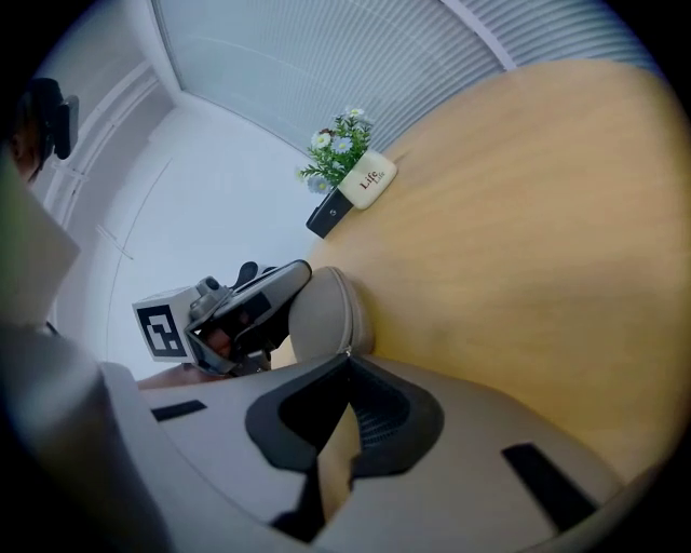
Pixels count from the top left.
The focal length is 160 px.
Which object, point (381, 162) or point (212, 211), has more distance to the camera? Point (212, 211)
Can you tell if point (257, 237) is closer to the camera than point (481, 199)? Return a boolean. False
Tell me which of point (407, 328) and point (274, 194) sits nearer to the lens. Point (407, 328)
